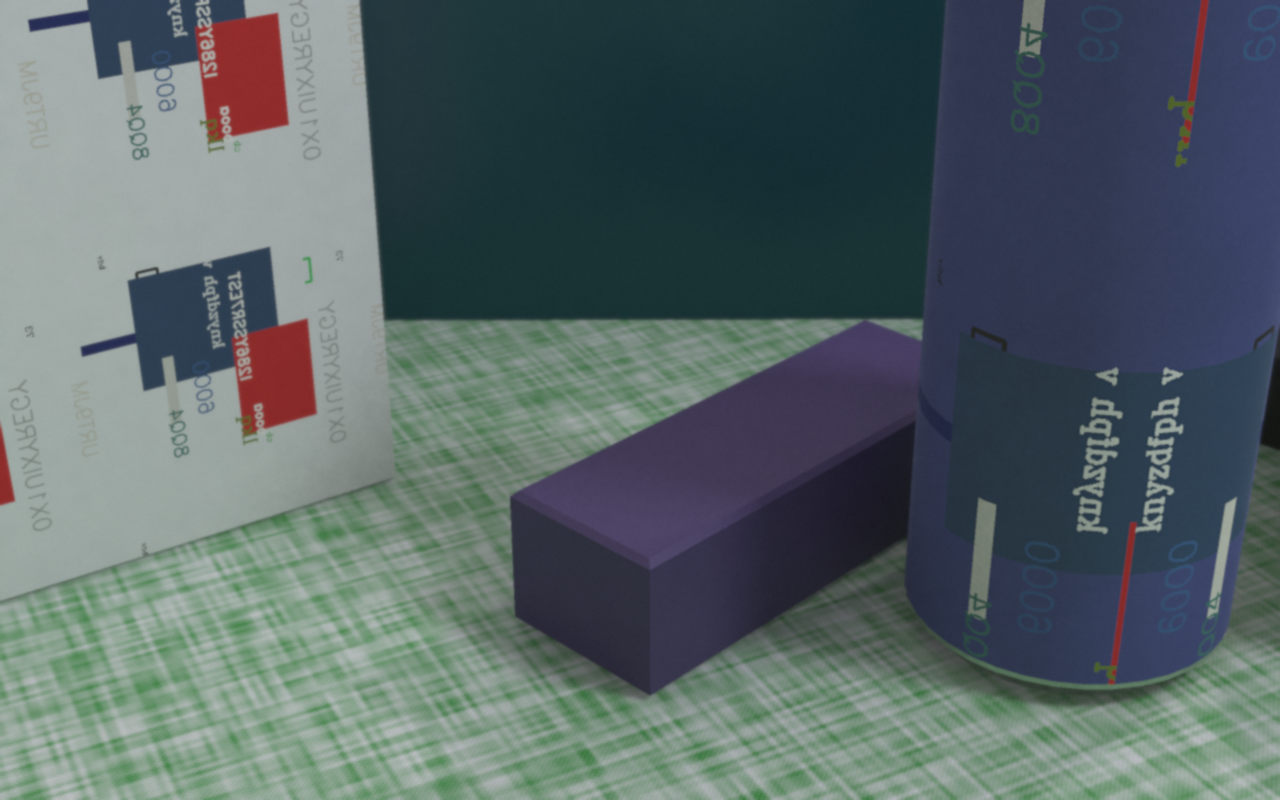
Give me the depth of the block at pixel <723, 510>.
Approximately 29.6 cm.

Not the pixel distance, the real one: how far is the block at pixel <723, 510> from the surface at <452, 94>?
I'd say 13.9 cm.

What's the as-the-crow-flies distance from the surface at <92, 354> to the surface at <1186, 623>?
Close to 18.1 cm.

Tell me the distance from the viewpoint to the surface at <175, 158>.
30.5 cm from the camera.

The surface at <342, 236> is how far from the camera?
The depth is 32.8 cm.

Is the surface at <524, 202> nearer the camera than the surface at <1186, 623> is? Answer yes or no.
no

From the camera, how far is the surface at <452, 94>?
Estimated at 39.4 cm.

